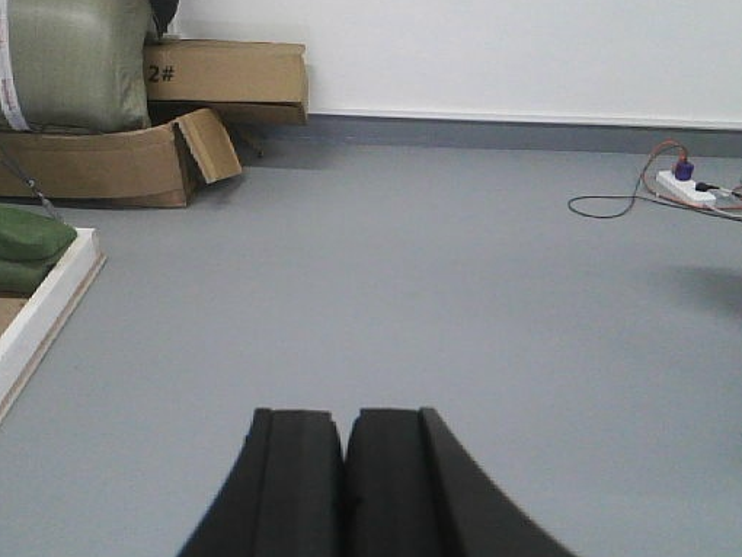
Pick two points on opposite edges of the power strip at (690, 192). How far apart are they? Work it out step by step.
Physical size ≈ 19.6 cm
Edges: (656, 177), (714, 202)
Apparent size = √((714 − 656)² + (202 − 177)²) = 63 px
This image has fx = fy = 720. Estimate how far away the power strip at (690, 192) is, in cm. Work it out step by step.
Distance = focal length × physical size ÷ apparent size = 720 × 19.6 ÷ 63 = 224.0 cm
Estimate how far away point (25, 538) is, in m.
1.16
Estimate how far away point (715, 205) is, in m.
2.21
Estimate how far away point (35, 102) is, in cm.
195.2
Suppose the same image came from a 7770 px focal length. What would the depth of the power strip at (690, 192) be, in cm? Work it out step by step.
Distance = focal length × physical size ÷ apparent size = 7770 × 19.6 ÷ 63 = 2417.3 cm
